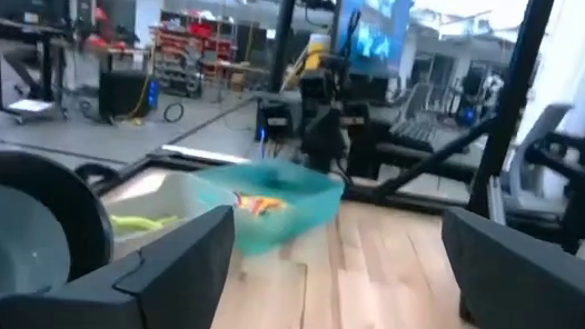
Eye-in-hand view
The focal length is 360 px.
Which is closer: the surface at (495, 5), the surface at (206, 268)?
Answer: the surface at (206, 268)
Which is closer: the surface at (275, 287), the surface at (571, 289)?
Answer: the surface at (571, 289)
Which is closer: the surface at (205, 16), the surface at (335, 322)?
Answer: the surface at (335, 322)
